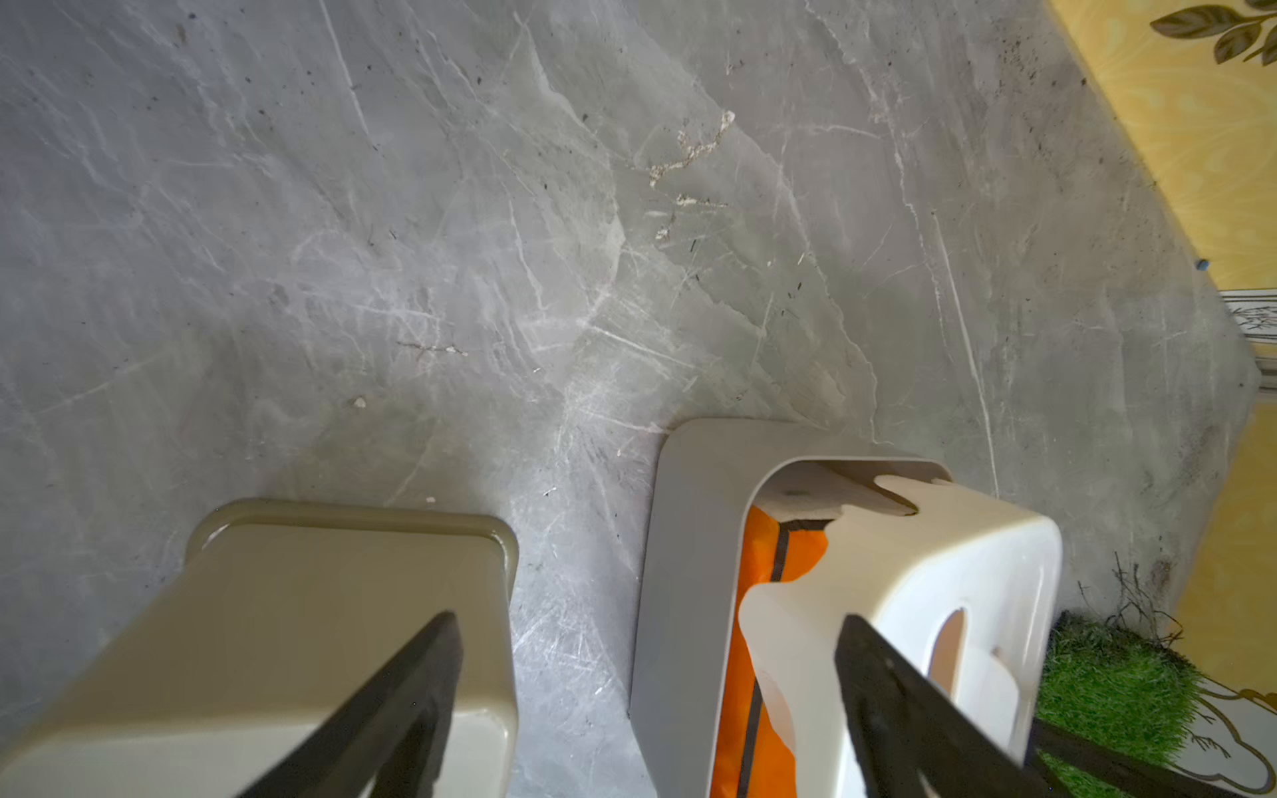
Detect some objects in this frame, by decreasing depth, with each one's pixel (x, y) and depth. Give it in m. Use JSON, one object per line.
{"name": "green artificial grass", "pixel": [1113, 687], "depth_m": 0.420}
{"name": "beige plastic container", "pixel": [277, 612], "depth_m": 0.136}

